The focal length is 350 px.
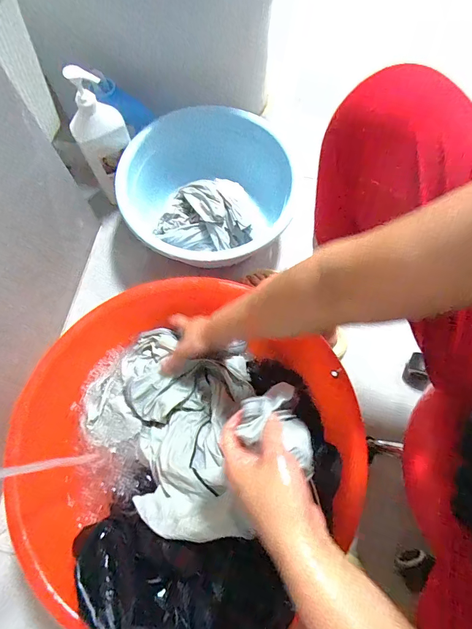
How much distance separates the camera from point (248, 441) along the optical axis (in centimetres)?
32.2

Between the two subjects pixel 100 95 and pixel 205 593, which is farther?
pixel 100 95

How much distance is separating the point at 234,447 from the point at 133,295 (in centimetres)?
34.8

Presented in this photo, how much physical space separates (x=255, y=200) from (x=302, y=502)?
681 millimetres

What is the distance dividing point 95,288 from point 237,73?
1.862 ft

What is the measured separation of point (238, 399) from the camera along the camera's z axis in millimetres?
590

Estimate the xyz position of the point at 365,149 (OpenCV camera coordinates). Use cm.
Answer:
(12.8, -16.2, 34.4)

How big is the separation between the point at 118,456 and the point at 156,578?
198mm

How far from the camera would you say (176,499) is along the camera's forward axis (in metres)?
0.453

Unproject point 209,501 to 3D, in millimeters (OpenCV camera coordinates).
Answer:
(-32, 228, 426)

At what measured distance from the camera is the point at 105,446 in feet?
1.895

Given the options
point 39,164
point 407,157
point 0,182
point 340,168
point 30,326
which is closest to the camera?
point 407,157

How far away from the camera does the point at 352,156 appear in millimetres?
354

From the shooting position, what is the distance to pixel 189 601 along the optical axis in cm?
36.9

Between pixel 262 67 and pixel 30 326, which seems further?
pixel 262 67

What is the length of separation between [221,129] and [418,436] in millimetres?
661

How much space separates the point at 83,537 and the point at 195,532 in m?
0.203

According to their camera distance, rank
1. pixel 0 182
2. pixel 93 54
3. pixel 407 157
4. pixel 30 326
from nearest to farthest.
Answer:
pixel 407 157, pixel 0 182, pixel 30 326, pixel 93 54

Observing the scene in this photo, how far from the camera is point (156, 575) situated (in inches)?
16.78

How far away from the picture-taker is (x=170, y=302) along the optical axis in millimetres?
603

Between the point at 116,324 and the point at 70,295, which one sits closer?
the point at 116,324

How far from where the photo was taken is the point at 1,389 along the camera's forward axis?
596 millimetres

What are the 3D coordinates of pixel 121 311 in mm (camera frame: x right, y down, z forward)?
(-196, -6, 599)
